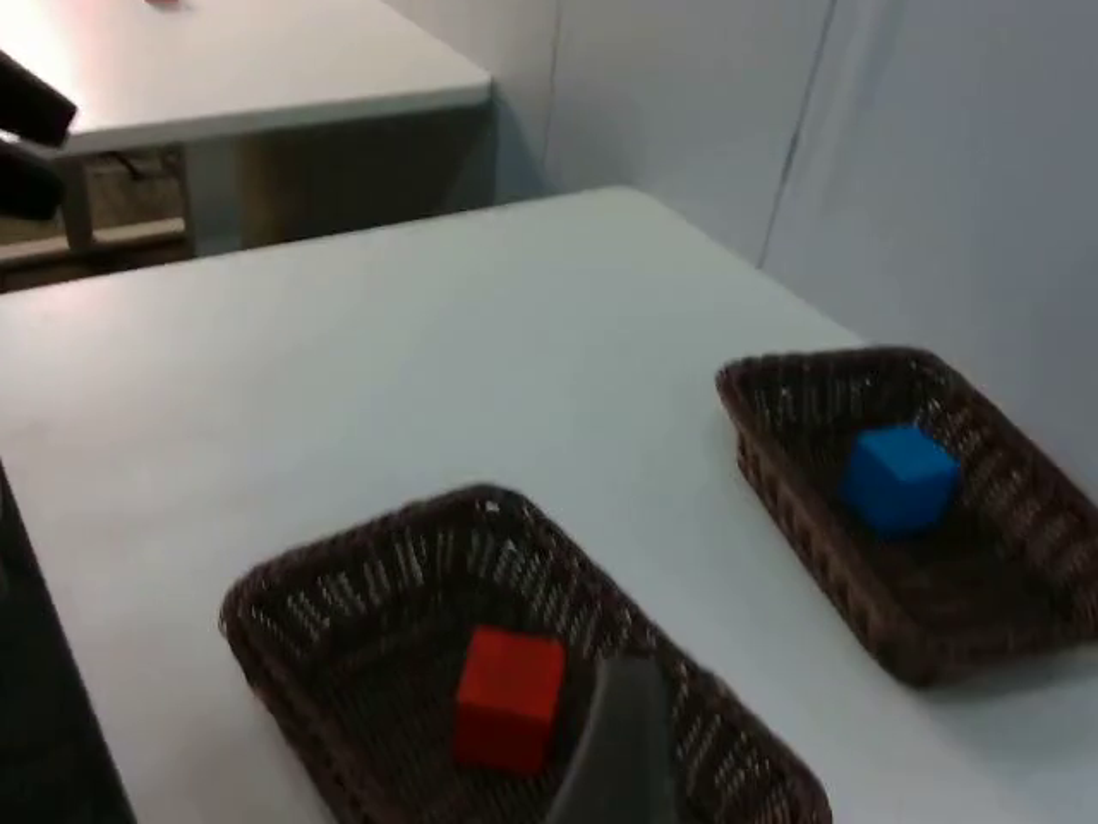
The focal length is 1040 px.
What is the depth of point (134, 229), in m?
2.179
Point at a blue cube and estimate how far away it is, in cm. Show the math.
Pixel: (901, 476)
Endpoints: (877, 532), (919, 431)
Span in the image = √((919 − 877)² + (532 − 431)²) = 109 px
Actual span ≈ 7.6 cm
Depth = focal length × actual span ÷ span in the image = 1040 × 7.6 ÷ 109 = 72.5 cm
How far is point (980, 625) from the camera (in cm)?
65.4
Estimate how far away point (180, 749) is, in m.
0.539
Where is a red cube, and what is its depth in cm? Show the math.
Pixel: (512, 677)
Endpoints: (495, 768), (519, 636)
Span in the image = √((519 − 495)² + (768 − 636)²) = 134 px
Actual span ≈ 6.6 cm
Depth = focal length × actual span ÷ span in the image = 1040 × 6.6 ÷ 134 = 51.2 cm
